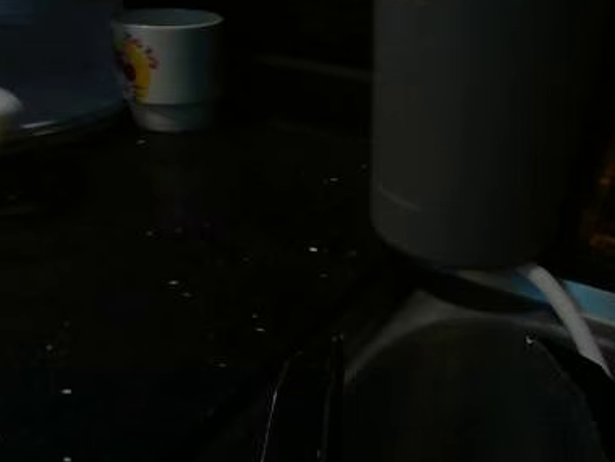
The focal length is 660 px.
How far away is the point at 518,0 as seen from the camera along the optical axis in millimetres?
272

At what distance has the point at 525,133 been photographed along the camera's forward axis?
30.3cm

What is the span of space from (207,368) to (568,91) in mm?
204

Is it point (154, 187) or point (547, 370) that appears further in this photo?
point (154, 187)

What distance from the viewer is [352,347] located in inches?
12.82

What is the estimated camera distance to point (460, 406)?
0.359 meters

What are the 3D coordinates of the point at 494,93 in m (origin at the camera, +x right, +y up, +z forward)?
(0.086, 0.063, 0.294)

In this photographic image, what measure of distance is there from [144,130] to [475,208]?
300mm

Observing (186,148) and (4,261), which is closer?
(4,261)

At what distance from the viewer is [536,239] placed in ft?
1.115

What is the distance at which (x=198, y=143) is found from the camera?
1.658 feet

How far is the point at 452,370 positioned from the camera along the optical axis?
1.162 ft

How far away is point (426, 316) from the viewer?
0.359 metres

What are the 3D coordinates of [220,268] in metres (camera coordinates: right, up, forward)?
(-0.044, -0.019, 0.344)

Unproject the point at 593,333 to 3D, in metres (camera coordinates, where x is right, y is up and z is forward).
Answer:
(0.154, -0.055, 0.335)

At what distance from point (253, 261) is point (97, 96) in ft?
0.813

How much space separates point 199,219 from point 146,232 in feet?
0.105

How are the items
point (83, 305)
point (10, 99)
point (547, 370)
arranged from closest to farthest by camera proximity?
point (547, 370), point (83, 305), point (10, 99)

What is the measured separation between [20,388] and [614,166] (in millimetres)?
297

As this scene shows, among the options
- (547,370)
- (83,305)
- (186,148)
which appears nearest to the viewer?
(547,370)

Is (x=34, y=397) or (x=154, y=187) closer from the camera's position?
(x=34, y=397)

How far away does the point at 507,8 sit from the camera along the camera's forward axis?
274mm

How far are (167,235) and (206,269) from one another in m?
0.047
